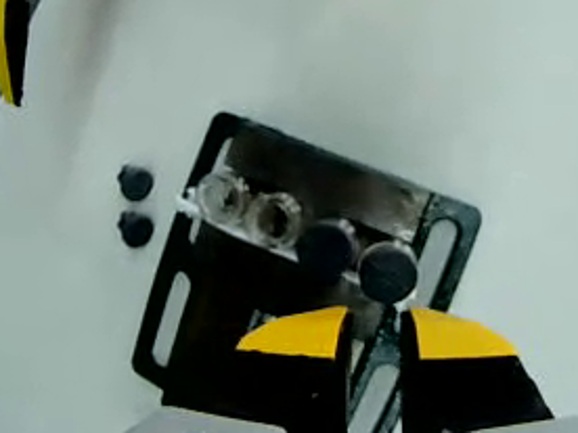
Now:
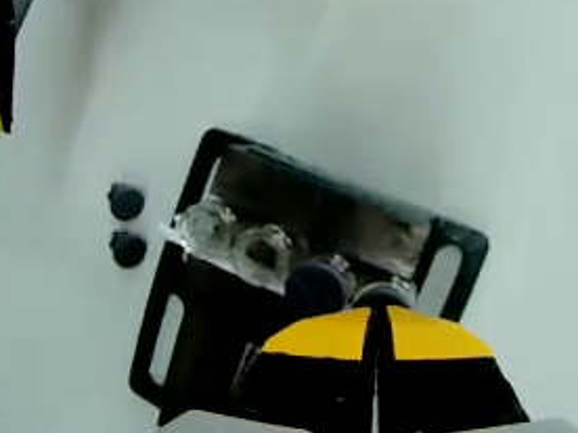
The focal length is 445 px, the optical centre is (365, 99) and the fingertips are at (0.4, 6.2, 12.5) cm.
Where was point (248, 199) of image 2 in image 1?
[259, 169]
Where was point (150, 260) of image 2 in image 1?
[158, 239]
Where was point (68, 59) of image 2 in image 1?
[78, 49]
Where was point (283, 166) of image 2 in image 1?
[290, 143]
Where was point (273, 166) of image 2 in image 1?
[281, 143]
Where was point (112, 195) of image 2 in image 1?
[122, 177]
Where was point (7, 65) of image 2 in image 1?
[21, 41]
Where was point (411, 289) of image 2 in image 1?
[412, 253]
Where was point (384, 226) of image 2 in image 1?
[387, 193]
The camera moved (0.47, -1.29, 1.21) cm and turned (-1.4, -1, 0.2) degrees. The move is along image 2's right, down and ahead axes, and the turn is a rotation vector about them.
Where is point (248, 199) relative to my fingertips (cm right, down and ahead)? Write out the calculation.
In image 1: (259, 169)
Lens distortion: small
Without the rotation = (259, 169) rotated by (1.4, 1, -0.2) degrees = (268, 158)
Parallax in y = 158 - 199 = -41 px
Pixels from centre = 158 - 99 = 59 px
Depth = (focal length · move down - pixels from centre · move ahead) / parallax = (445 · (-1.29) - 59 · 1.21) / (-41) = (-574.05 - 71.39) / (-41) = -645.44 / (-41) = 15.7 cm
Right of the camera ≈ -4.3 cm
Down from the camera ≈ 3.7 cm
From the fingertips = (right, down, depth) - fingertips = (-4.3, 3.7, 15.7) - (0.4, 6.2, 12.5) = (-4.7, -2.5, 3.2) cm
Between the fingers? no
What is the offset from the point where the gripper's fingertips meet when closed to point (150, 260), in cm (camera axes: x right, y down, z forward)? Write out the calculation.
In image 1: (158, 239)
Lens distortion: too large to triangulate
Depth ≈ 19.2 cm
Right of the camera ≈ -10.7 cm
Down from the camera ≈ 8.0 cm
From the fingertips = (right, down, depth) - fingertips = (-10.7, 8.0, 19.2) - (0.4, 6.2, 12.5) = (-11.1, 1.8, 6.7) cm
Between the fingers? no
